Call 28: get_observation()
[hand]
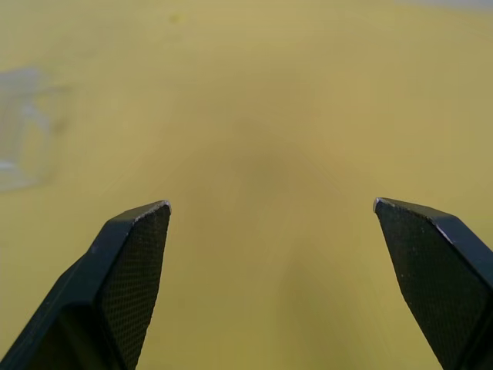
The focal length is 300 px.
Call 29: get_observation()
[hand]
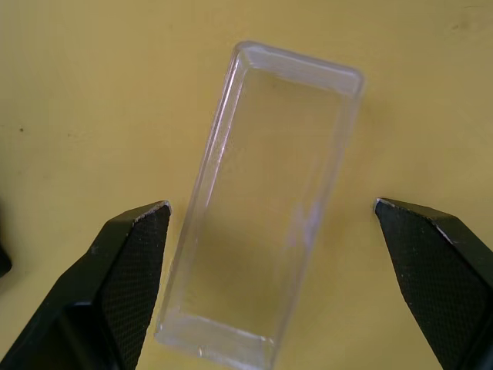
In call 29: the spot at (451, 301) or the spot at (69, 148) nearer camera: spot at (451, 301)
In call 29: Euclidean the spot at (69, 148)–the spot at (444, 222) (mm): 126
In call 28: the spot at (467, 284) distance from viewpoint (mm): 60
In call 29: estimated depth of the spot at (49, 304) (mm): 57
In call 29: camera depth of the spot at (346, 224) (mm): 101
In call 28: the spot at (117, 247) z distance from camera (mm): 65
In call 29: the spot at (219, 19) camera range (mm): 102
